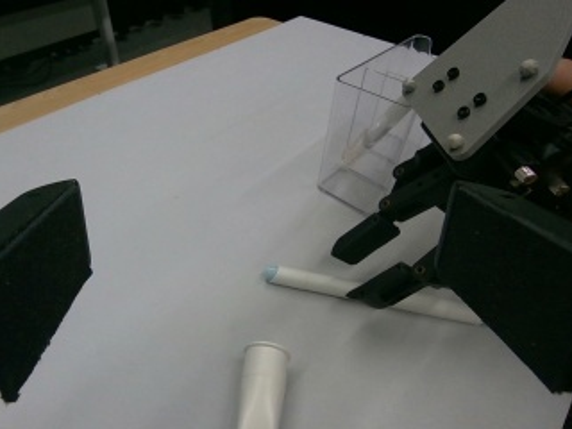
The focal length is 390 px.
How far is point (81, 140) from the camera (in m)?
0.405
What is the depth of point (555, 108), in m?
0.152
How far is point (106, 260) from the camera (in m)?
0.292
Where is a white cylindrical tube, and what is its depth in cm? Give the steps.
Location: (267, 356)
Edge pixels: (242, 384), (285, 388)
Apparent size = sqrt((285 - 242)**2 + (388 - 384)**2) = 43 px
Physical size ~ 2.3 cm
Distance = focal length * physical size / apparent size = 390 * 2.3 / 43 = 20.9 cm
